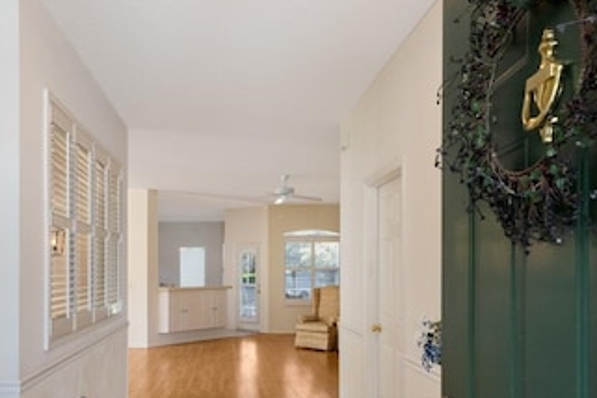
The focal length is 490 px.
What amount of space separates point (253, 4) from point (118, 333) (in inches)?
117

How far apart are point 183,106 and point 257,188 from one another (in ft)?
12.7

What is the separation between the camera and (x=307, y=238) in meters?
10.3

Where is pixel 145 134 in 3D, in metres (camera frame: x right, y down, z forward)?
(-1.58, -0.63, 5.00)

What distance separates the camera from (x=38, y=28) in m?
2.53

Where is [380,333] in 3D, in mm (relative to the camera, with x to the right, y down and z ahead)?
(597, 1026, 3640)

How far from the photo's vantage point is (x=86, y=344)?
3.10 metres

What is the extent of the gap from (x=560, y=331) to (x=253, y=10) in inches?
93.0

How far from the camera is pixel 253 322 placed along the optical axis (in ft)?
33.9

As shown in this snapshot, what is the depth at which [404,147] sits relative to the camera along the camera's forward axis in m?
3.15

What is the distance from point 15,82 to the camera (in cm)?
224

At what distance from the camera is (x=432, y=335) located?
223 cm

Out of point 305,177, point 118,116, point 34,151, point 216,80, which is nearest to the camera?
point 34,151

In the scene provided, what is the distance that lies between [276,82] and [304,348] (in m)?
5.70

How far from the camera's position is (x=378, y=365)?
3641 millimetres

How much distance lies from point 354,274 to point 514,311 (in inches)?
131

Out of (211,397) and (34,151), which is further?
(211,397)

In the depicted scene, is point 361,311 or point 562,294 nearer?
point 562,294

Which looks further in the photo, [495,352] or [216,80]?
[216,80]

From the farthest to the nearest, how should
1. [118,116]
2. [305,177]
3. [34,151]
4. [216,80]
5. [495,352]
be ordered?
[305,177] → [118,116] → [216,80] → [34,151] → [495,352]

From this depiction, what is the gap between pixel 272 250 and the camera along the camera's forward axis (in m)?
10.2

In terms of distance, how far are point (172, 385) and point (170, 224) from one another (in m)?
7.31

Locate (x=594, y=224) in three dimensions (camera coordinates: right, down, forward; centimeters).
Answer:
(42, 4, 76)
